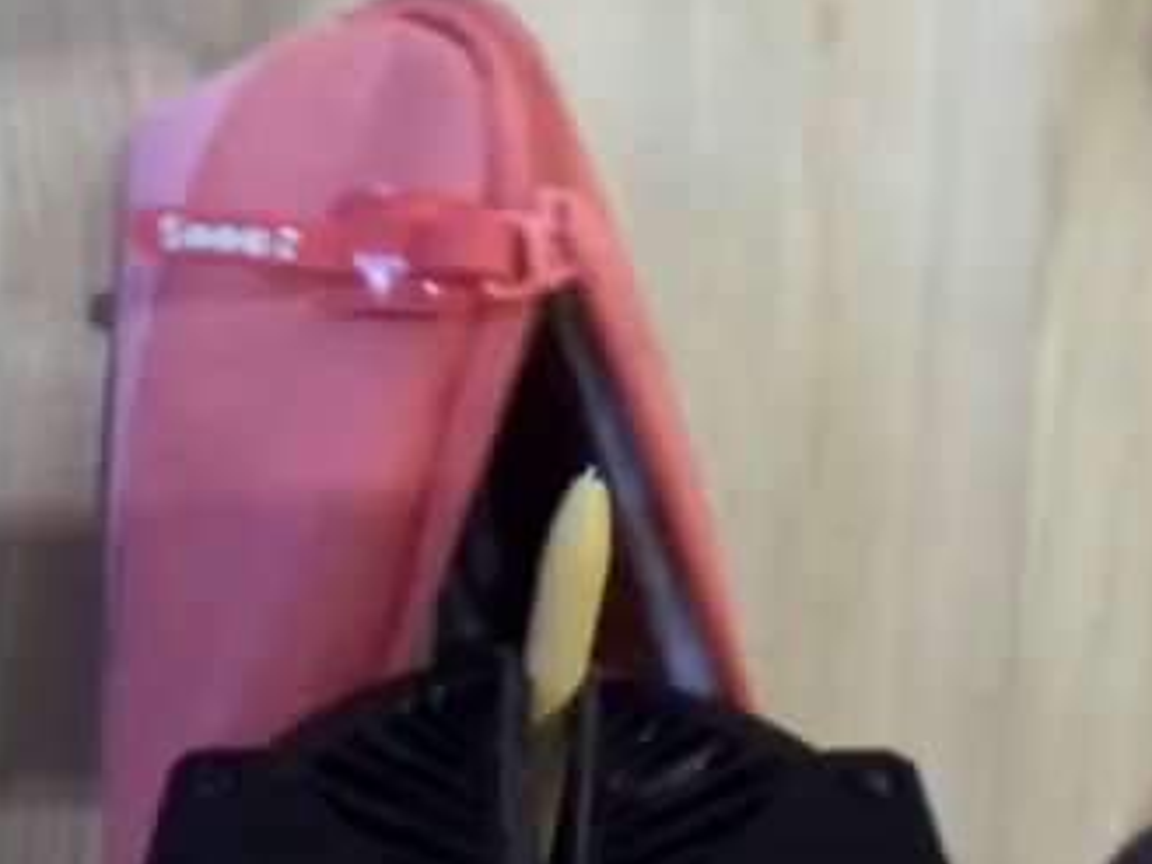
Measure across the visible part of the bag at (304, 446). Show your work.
Real size ≈ 9.8 cm
Edges: (107, 521), (645, 319)
Size in pixels = √((645 − 107)² + (521 − 319)²) = 575 px
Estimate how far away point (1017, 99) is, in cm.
35.4
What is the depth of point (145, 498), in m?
0.215
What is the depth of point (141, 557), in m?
0.216
